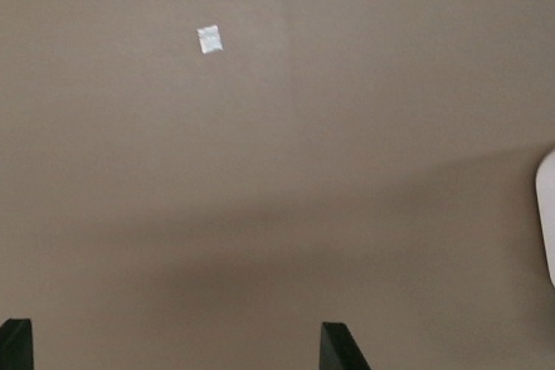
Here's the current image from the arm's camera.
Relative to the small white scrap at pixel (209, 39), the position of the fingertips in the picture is lower.
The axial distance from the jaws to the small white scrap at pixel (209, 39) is 39.7 cm.
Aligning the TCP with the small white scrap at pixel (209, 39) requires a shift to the right.
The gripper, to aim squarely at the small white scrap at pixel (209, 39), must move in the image up.
